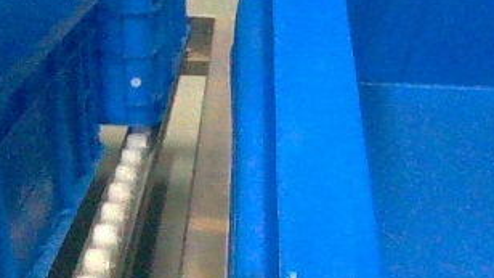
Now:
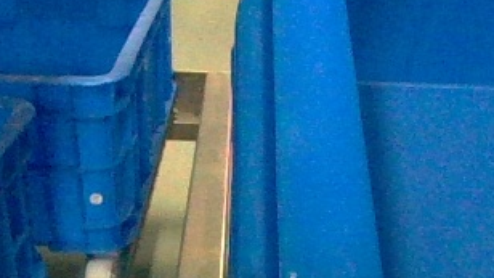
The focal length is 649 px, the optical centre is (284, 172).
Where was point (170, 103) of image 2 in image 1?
[185, 40]
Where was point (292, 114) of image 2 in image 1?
moved
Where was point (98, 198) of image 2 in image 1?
[137, 82]
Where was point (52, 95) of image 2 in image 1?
out of view
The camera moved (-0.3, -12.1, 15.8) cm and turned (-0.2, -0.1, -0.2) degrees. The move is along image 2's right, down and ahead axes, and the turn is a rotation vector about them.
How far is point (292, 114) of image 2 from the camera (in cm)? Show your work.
Same point in image 1: it moved, so can't triangulate
Estimated depth ≈ 11.0 cm
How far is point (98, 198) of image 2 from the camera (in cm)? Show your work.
Same point in image 1: (137, 82)
Lens distortion: small
Without the rotation = (137, 82) rotated by (0.2, 0.1, 0.2) degrees = (138, 79)
Shift in y = 79 - 198 = -119 px
Pixels from centre = 79 - 172 = -93 px
Depth = (focal length · move down - pixels from centre · move ahead) / shift = (649 · (-12.1) - (-93) · 15.8) / (-119) = (-7852.9 - (-1469.4)) / (-119) = -6383.5 / (-119) = 53.6 cm
